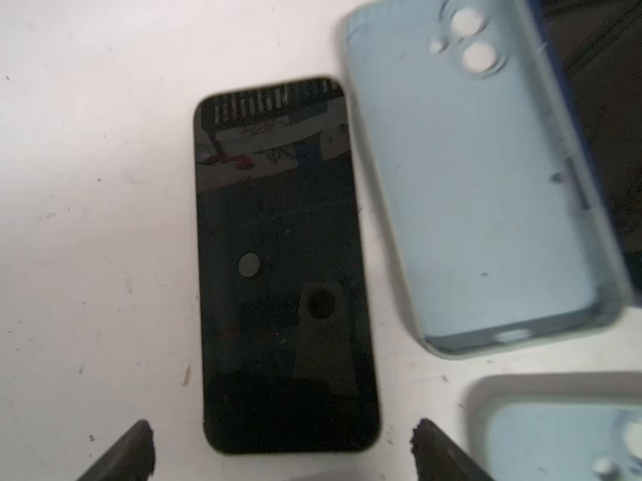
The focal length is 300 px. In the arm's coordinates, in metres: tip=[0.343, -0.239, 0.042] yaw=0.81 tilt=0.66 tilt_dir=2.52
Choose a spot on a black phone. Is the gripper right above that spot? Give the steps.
Black phone: at (285, 266)
Going straight down, the gripper lands at: (284, 414)
Gap right in the image: about 0.001 m
Gap up in the image: about 0.054 m
Image right, in the arm's axes = (cos(yaw), sin(yaw)) = (cos(0.81), sin(0.81)) = (0.689, 0.724)
Image up, in the arm's axes = (-sin(yaw), cos(yaw)) = (-0.724, 0.689)
Move = gap right * image right + gap up * image up = 0.001 * (0.689, 0.724) + 0.054 * (-0.724, 0.689) = (-0.038, 0.038) m
Target = tip + move = (0.343, -0.239) + (-0.038, 0.038) = (0.305, -0.201) m
Distance to move = sqrt((-0.038)^2 + 0.038^2) = 0.054 m
Lined up (within 0.02 m)? 0.054 >= 0.02, so no
